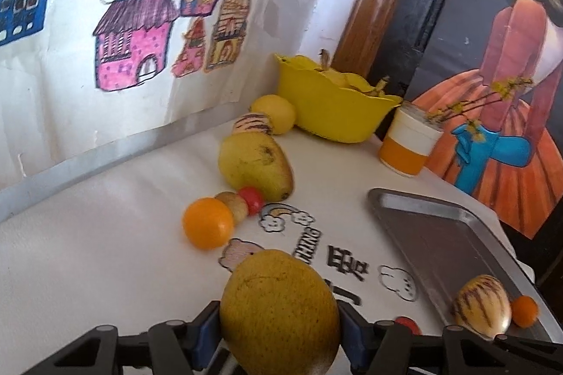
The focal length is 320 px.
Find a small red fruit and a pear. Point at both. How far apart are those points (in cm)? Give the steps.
Small red fruit: pixel (251, 196), depth ≈ 24.9 cm
Pear: pixel (251, 159), depth ≈ 25.1 cm
Offset in the image plane ≈ 3.0 cm
Depth offset = 25.1 - 24.9 = 0.2 cm
Total distance = √(offset in the image plane² + depth offset²) = √(3.0² + 0.2²) = 3.0 cm
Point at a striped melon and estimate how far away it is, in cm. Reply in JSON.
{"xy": [482, 309], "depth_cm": 19.6}
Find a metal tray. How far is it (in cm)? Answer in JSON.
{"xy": [445, 245], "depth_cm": 33.1}
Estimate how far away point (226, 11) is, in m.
0.261
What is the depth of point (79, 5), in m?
0.121
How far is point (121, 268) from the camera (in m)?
0.166
